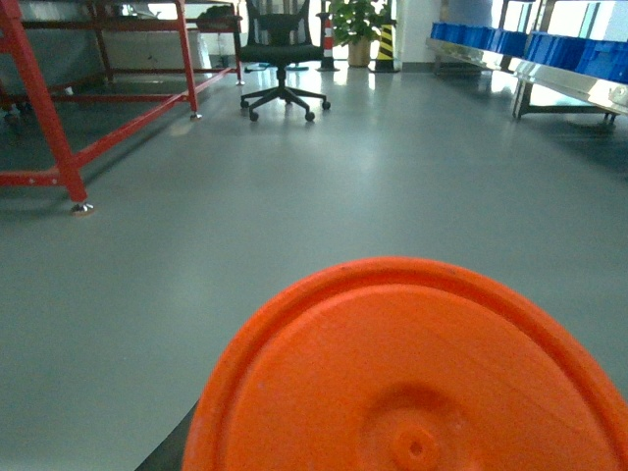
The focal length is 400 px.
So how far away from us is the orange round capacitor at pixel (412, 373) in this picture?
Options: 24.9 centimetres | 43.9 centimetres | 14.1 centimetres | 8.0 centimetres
8.0 centimetres
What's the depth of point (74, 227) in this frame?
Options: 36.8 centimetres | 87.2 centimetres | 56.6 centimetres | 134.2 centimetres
134.2 centimetres
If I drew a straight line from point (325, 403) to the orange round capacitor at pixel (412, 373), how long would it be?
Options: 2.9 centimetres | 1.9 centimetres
1.9 centimetres
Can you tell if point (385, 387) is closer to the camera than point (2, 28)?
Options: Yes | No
Yes
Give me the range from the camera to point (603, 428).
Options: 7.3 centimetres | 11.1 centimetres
7.3 centimetres
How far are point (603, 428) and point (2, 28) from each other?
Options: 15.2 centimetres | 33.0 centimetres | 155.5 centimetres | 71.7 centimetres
155.5 centimetres
